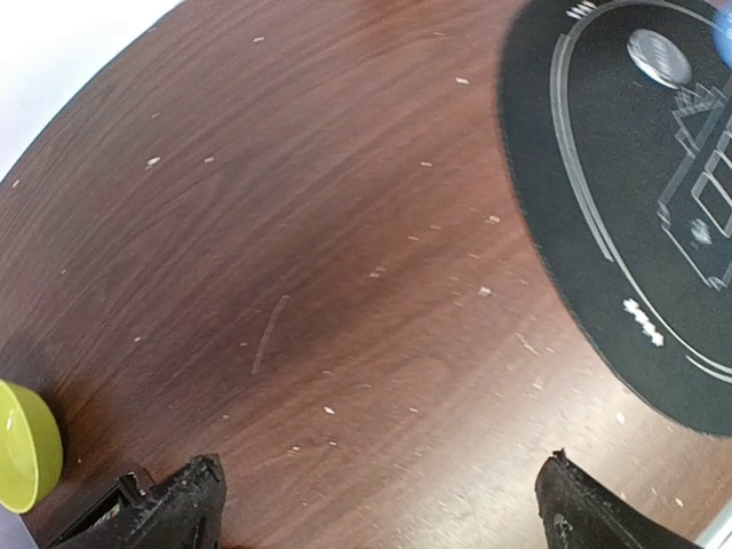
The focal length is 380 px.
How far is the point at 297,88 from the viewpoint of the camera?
0.264m

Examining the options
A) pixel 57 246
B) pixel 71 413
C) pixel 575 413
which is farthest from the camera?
pixel 57 246

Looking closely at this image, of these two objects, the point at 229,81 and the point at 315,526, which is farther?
the point at 229,81

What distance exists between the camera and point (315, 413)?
0.750 feet

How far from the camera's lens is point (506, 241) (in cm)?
23.6

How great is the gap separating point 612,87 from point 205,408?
1.297 feet

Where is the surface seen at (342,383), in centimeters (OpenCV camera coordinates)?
(-2.1, 6.0, 23.0)

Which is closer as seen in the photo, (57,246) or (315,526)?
(315,526)

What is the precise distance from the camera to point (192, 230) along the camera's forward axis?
25.3 centimetres

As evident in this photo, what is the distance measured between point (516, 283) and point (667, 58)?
27.8 centimetres

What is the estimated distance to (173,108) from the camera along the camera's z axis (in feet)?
0.893

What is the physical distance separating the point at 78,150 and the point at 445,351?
1.224 ft

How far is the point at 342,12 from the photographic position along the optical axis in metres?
0.275

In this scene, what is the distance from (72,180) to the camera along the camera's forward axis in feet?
0.893

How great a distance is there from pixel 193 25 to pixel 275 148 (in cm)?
19.1

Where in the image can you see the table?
(344,287)

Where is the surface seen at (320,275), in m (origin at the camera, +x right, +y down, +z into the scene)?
(-0.035, -0.007, 0.241)

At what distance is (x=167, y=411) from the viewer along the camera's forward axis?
23.5 centimetres
